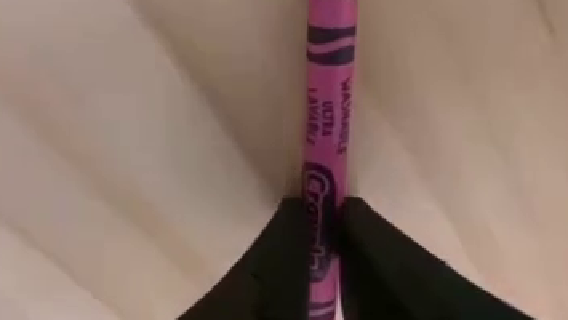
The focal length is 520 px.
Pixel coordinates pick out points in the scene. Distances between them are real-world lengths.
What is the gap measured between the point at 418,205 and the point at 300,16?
0.163ft

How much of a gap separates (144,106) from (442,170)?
6.3 cm

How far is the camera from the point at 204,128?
104 mm

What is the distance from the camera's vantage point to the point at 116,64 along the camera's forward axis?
0.096m

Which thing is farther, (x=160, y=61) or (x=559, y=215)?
(x=559, y=215)

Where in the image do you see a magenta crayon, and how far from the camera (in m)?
(328, 79), 0.092 m

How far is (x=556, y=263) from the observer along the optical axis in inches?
4.90

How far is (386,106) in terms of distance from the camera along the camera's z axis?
10.2 centimetres

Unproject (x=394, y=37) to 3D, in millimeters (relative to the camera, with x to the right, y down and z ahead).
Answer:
(20, -23, 95)

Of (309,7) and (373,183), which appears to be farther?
(373,183)

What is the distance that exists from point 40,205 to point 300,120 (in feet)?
0.194

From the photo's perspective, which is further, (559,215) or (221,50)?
(559,215)

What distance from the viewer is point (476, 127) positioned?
0.105 meters

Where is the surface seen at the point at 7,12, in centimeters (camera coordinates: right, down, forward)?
(-5.0, -2.6, 9.1)

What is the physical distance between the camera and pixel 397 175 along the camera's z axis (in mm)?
111

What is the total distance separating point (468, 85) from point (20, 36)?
0.277 ft

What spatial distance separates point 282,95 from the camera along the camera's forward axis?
0.330ft

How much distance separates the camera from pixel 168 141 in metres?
0.105
